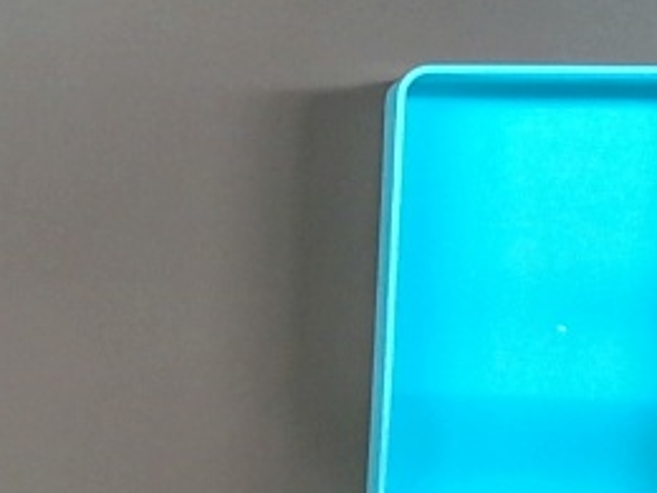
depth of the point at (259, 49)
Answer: approximately 20.9 in
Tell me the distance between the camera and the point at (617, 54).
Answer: approximately 21.8 in
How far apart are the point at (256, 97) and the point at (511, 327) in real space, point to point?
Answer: approximately 7.7 in
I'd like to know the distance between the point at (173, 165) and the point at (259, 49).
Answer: approximately 3.1 in
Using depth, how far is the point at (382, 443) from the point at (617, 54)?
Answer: approximately 9.6 in
